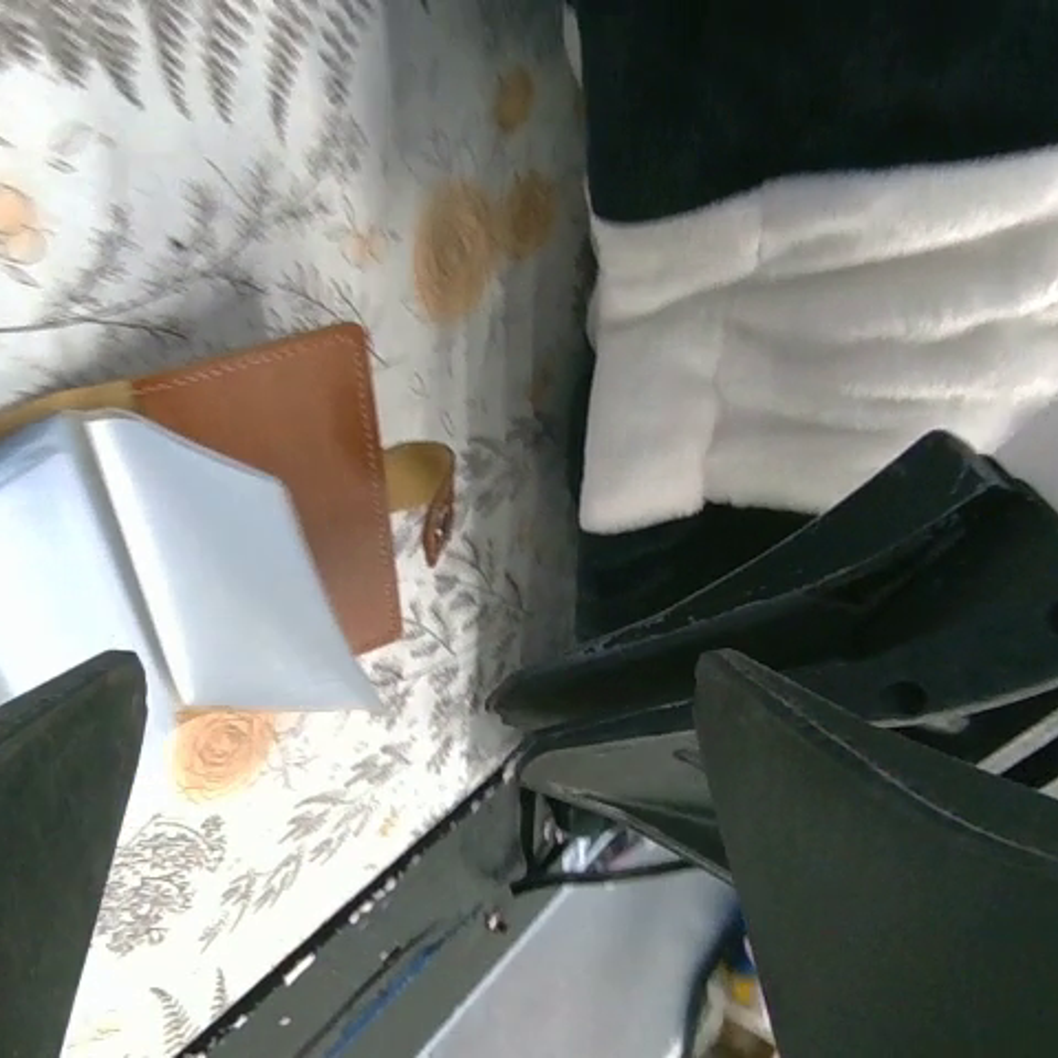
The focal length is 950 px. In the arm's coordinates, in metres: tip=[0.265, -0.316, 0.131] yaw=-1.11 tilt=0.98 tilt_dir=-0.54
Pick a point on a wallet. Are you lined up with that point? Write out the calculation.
Wallet: at (272, 402)
Where the gripper would land if lowered vertically: (41, 499)
Gap right in the picture ≈ 0.056 m
Gap up in the picture ≈ 0.014 m
Picture right, in the arm's axes = (cos(yaw), sin(yaw)) = (cos(-1.11), sin(-1.11)) = (0.445, -0.896)
Picture up, in the arm's axes = (-sin(yaw), cos(yaw)) = (0.896, 0.445)
Move = gap right × picture right + gap up × picture up = 0.056 × (0.445, -0.896) + 0.014 × (0.896, 0.445) = (0.037, -0.044) m
New position = tip + move = (0.265, -0.316) + (0.037, -0.044) = (0.302, -0.360) m
Distance to move = √(0.037² + (-0.044)²) = 0.057 m
Lined up (within 0.02 m)? 0.057 ≥ 0.02, so no
